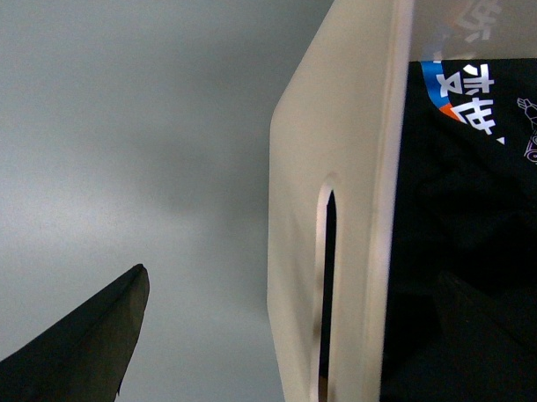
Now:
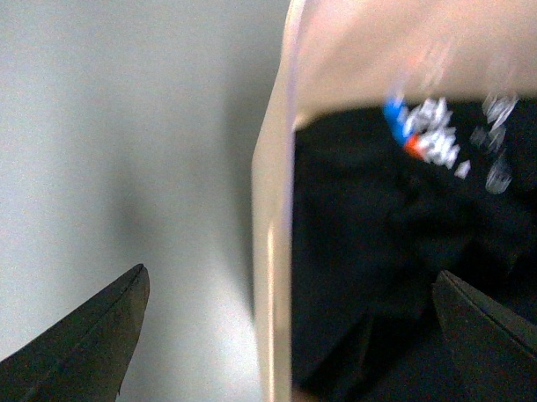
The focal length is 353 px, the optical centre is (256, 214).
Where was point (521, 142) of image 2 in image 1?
out of view
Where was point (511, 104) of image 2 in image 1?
out of view
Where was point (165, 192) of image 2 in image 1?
[175, 156]
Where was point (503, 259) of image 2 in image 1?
out of view
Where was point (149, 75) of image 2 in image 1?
[157, 23]
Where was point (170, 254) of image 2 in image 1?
[179, 224]
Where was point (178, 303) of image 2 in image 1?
[186, 276]
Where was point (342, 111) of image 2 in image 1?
hidden
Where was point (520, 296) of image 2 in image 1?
out of view
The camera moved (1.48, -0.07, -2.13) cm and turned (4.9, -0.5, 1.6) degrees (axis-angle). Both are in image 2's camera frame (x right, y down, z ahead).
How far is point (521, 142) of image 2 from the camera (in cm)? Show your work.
Match in image 1: out of view, so can't triangulate
Depth ≈ 25.4 cm
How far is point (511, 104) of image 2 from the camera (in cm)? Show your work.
Match in image 1: out of view, so can't triangulate
Depth ≈ 24.8 cm
